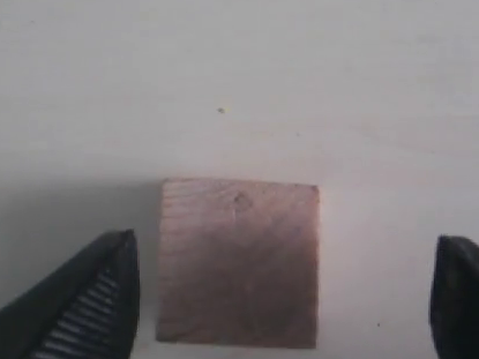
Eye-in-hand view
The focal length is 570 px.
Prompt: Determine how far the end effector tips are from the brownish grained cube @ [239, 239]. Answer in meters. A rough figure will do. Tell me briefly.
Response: Close to 0.02 metres.

